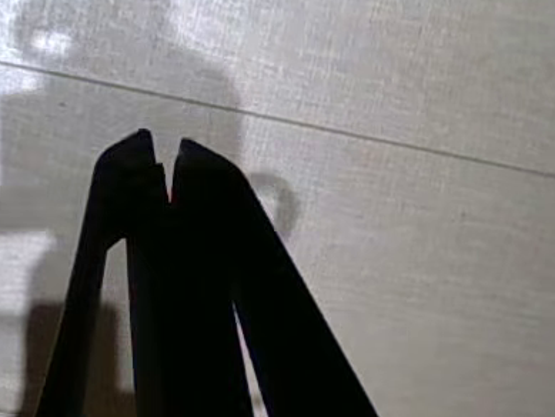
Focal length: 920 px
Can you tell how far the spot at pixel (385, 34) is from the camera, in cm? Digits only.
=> 52.1
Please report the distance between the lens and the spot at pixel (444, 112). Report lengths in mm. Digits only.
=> 535
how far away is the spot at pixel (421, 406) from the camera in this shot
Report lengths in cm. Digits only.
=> 56.2
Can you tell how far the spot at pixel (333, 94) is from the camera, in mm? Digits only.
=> 521
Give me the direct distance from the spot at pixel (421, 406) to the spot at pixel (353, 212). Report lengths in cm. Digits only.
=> 12.3
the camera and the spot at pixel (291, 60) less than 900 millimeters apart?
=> yes
